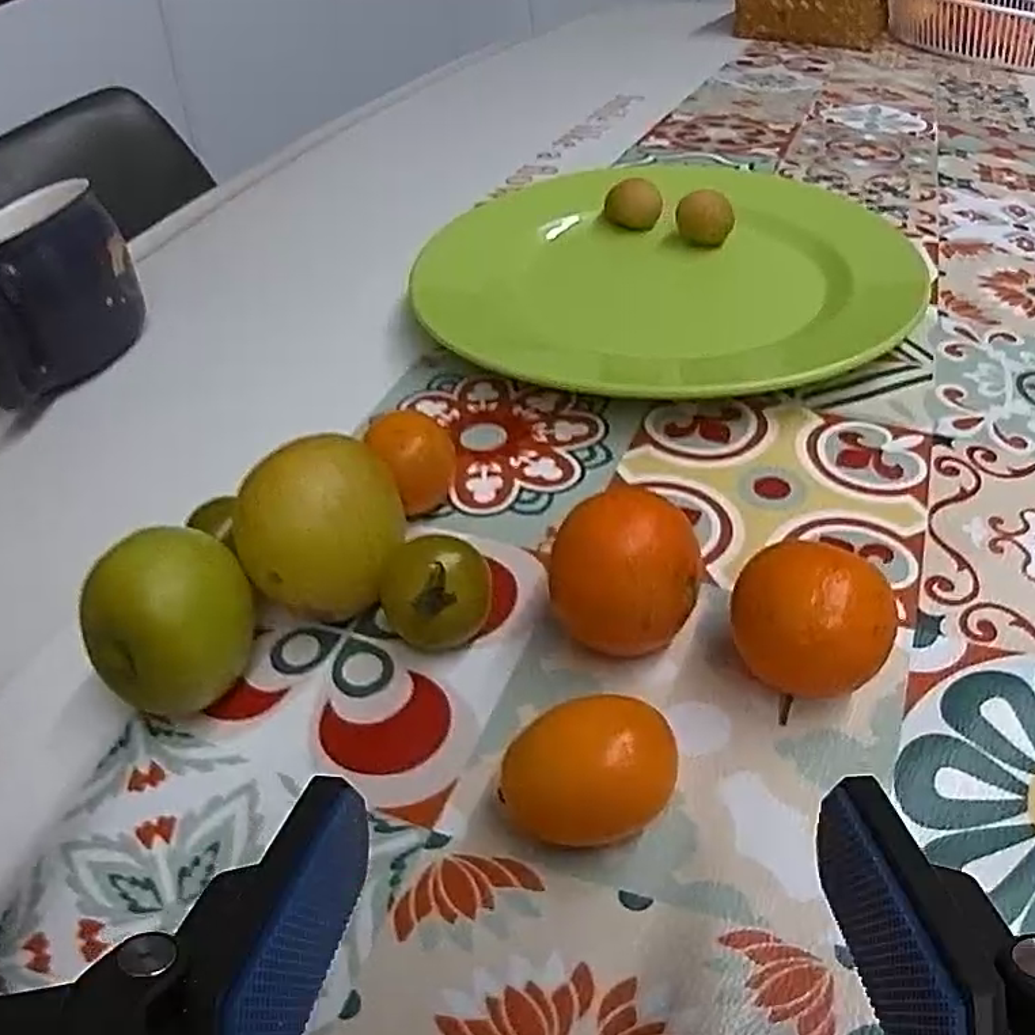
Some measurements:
Q: If the ratio of the length of the orange located at x=591, y=770 to the length of the mug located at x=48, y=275 were reported as less than 1, would that be an error? Answer in JSON.
A: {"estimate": "no"}
Q: Pushing the mug rightward: does that bring it nearer the image centre? Answer in JSON.
A: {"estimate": "yes"}
Q: Does the mug fail to be nearer the lens than the orange located at x=591, y=770? Answer in JSON.
A: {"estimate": "yes"}
Q: Which way should the camera pan to bring the mug to the centre of the view, right or left? Answer in JSON.
A: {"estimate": "left"}
Q: When handing tools across in bottom-to-top image order, which of the orange located at x=591, y=770 or the mug passes over first? Answer in JSON.
A: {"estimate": "the orange"}
Q: Suppose the orange located at x=591, y=770 exactly fills one box and the mug exactly fills another. Which box holds the orange located at x=591, y=770, the bigger box or the smaller box? Answer in JSON.
A: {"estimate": "the smaller box"}
